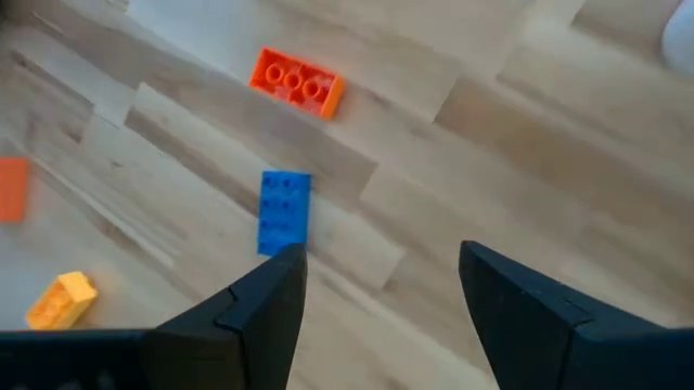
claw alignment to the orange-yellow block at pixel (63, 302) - left by 28.2 cm, down by 15.2 cm
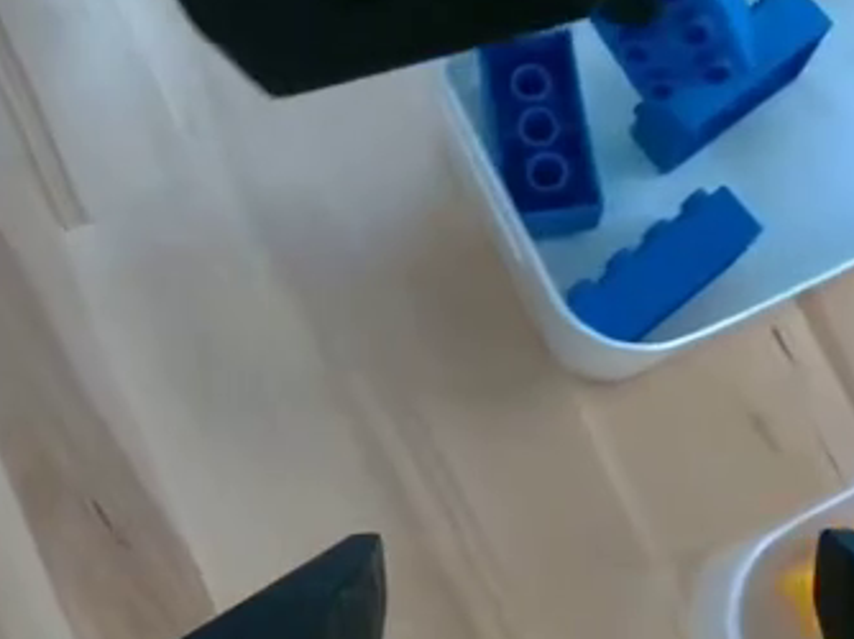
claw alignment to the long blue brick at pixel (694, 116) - right by 4.4 cm, up by 5.5 cm
